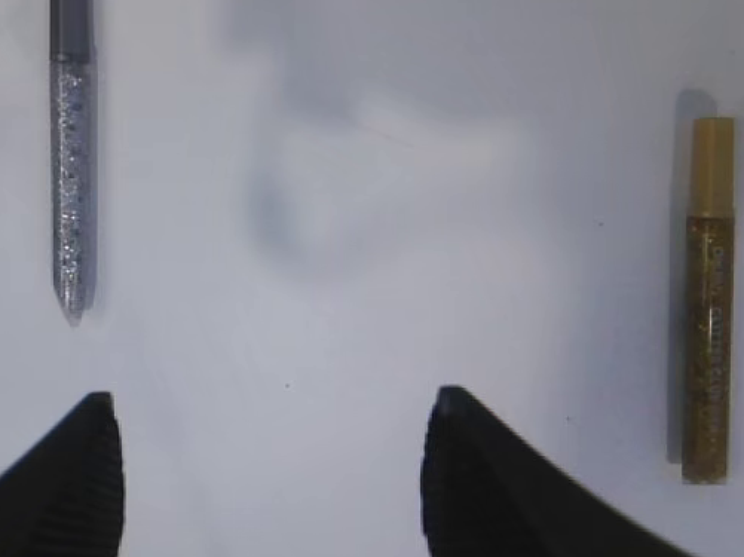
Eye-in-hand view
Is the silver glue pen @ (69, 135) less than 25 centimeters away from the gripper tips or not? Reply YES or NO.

YES

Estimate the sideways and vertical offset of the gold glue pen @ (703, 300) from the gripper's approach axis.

In gripper coordinates, pointing the fingers straight at the gold glue pen @ (703, 300) calls for a shift of 5.8 inches to the right and 1.6 inches down.

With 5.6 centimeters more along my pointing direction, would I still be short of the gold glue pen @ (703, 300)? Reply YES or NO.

YES

